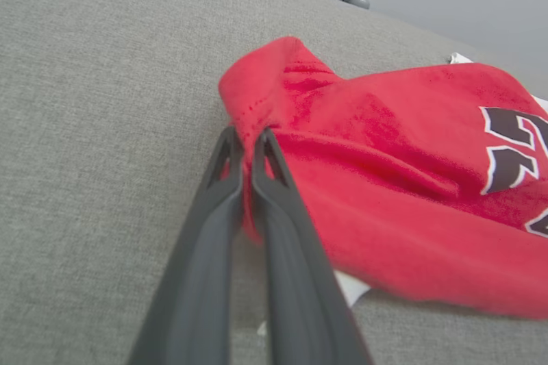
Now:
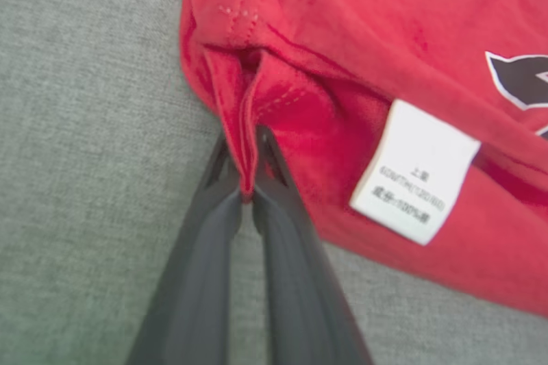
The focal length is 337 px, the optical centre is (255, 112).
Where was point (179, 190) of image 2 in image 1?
[138, 164]
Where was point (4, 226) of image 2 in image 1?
[26, 182]
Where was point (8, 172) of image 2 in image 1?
[31, 153]
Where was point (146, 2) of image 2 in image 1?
[120, 62]
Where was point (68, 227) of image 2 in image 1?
[66, 183]
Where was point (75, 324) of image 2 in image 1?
[68, 238]
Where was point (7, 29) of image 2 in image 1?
[33, 77]
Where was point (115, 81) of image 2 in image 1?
[99, 105]
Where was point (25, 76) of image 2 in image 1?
[43, 102]
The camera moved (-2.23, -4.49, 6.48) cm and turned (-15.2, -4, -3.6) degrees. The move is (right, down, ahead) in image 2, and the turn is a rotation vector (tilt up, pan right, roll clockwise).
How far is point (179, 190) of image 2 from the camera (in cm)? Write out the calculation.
Match in image 1: (138, 164)
Lens distortion: small
With the camera's turn undone = (138, 164) rotated by (15.2, 4, 3.6) degrees = (164, 67)
Shift in y = 67 - 190 = -123 px
Pixels from centre = 67 - 112 = -45 px
Depth = (focal length * move down - pixels from centre * move ahead) / shift = (337 * (-4.49) - (-45) * 6.48) / (-123) = (-1513.13 - (-291.6)) / (-123) = -1221.53 / (-123) = 9.9 cm
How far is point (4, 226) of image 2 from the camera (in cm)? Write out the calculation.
Match in image 1: (26, 182)
Lens distortion: too large to triangulate
Estimated depth ≈ 8.7 cm
